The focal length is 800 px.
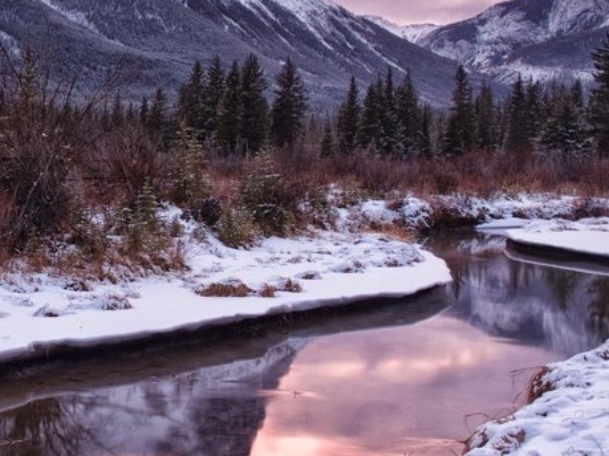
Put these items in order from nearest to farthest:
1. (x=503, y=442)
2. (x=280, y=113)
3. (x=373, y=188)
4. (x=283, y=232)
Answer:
(x=503, y=442)
(x=283, y=232)
(x=373, y=188)
(x=280, y=113)

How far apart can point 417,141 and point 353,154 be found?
76.8 feet

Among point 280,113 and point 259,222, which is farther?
point 280,113

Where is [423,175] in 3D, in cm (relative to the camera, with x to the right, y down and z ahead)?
(466, -223, 3516)

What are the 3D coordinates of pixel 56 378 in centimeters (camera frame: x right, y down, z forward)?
(-283, 174, 891)

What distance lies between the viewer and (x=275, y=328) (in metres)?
12.6

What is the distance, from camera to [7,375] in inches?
340

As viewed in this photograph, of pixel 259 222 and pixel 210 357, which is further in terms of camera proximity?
pixel 259 222

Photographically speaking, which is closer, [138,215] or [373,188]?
[138,215]

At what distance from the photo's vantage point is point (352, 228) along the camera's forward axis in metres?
22.4

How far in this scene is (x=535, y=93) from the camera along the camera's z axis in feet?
241

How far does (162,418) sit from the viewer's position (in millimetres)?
8170

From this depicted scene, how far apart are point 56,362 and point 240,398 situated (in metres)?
2.24

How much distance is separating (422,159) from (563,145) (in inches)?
593

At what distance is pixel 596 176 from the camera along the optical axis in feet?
127

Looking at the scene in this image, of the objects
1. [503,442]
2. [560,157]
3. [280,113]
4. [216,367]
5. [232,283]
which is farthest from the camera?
[280,113]

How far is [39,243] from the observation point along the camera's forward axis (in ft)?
41.3

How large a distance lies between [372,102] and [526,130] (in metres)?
14.9

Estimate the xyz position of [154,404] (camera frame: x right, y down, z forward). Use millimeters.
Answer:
(-1617, 1894, 8556)

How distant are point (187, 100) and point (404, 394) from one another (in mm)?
52608

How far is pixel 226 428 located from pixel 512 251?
58.1ft

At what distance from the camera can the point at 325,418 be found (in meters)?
8.69

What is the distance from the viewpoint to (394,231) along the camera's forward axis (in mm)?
22502
